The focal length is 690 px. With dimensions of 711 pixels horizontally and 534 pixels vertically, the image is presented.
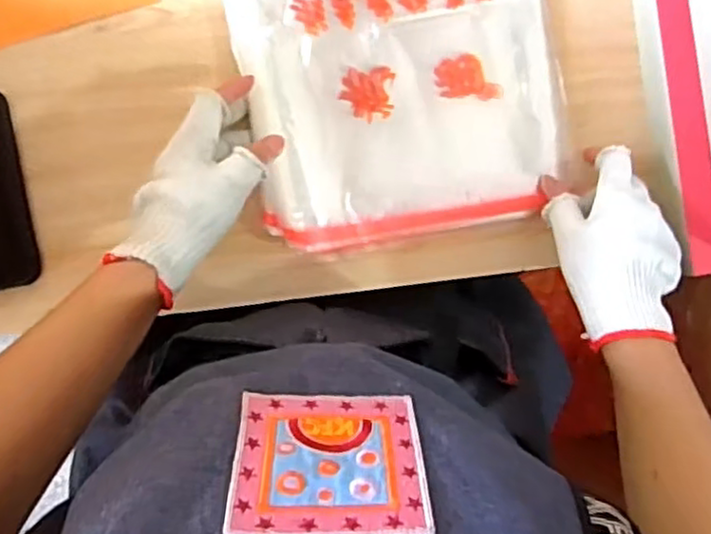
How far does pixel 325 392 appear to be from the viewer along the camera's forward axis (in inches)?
13.30

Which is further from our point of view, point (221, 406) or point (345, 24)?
point (345, 24)

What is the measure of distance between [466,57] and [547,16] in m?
0.075

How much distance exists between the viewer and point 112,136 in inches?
21.85

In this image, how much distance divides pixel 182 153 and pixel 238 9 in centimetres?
14.3

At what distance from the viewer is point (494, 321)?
594 mm

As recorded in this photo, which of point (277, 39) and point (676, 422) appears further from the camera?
point (277, 39)

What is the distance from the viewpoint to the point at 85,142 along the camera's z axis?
55.4 cm

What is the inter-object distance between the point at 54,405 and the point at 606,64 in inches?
18.36

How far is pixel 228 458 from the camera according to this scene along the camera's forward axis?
0.980 feet

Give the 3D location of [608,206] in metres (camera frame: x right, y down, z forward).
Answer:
(0.184, -0.044, 0.484)

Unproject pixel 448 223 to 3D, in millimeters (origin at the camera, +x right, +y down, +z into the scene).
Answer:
(76, -36, 548)

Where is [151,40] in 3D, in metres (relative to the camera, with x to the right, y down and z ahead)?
(-0.160, -0.180, 0.547)

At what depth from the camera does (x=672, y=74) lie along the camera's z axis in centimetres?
50.1

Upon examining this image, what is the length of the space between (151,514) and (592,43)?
0.469 m

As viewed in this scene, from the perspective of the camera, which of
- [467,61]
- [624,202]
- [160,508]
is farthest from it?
[467,61]

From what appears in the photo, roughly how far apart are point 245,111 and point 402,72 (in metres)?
0.126

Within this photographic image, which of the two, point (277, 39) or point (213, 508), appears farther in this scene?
point (277, 39)

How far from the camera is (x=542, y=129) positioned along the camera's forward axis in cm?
53.2

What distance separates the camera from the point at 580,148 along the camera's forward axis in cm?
53.7

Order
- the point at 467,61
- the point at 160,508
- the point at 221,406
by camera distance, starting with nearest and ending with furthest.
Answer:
the point at 160,508 < the point at 221,406 < the point at 467,61

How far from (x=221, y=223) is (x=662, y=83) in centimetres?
34.4

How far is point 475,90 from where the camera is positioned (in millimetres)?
532
